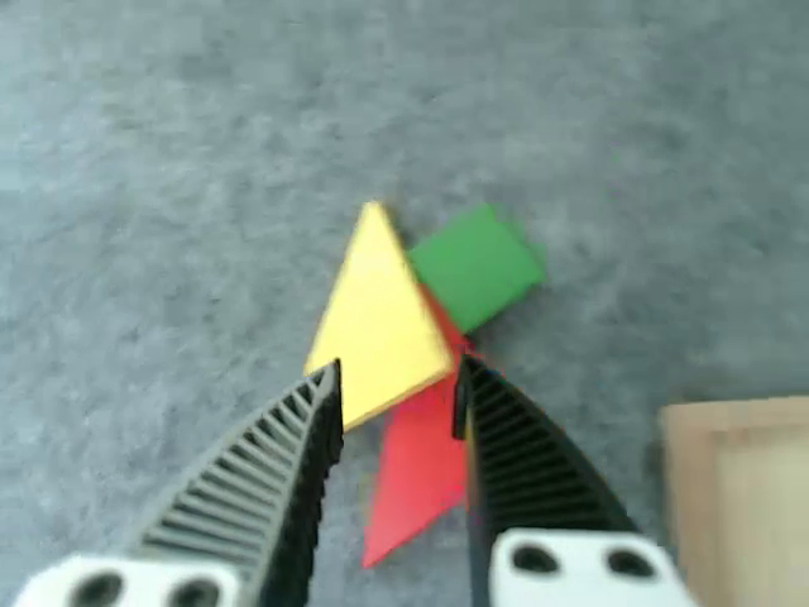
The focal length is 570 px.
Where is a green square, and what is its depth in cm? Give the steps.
Position in the image: (477, 266)
Edge pixels: (434, 295), (521, 233)
Span in pixels = √((521 − 434)² + (295 − 233)²) = 107 px
True span ≈ 3.7 cm
Distance = focal length × true span / span in pixels = 570 × 3.7 / 107 = 19.7 cm
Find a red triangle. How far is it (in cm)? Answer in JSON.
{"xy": [417, 462], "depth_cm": 18.5}
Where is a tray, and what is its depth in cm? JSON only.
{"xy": [689, 481], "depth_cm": 18.1}
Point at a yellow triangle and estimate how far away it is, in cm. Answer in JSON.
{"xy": [377, 318], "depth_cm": 18.9}
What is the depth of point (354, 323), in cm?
19.2
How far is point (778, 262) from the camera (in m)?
0.191
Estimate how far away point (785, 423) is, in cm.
17.8
